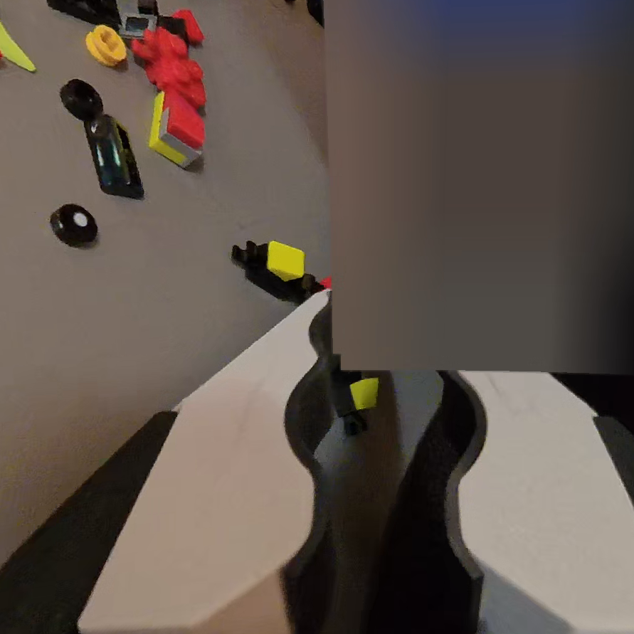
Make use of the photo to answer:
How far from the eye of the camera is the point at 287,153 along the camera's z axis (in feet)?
0.632

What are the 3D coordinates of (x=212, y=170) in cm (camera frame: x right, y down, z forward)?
(-2.6, -3.8, 16.1)

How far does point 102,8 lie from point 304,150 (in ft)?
0.248

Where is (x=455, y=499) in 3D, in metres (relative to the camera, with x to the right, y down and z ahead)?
(0.020, 0.026, 0.077)

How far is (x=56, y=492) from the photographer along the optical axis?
0.103 m

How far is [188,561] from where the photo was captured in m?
0.072

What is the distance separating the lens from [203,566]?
71mm

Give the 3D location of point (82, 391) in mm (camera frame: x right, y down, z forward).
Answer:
(-42, 14, 113)

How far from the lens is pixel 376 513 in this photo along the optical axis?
173 millimetres

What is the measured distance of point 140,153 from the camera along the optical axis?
142mm

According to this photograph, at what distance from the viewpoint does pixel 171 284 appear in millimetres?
138

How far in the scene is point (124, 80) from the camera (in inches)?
5.75

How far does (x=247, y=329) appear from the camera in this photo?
0.501ft
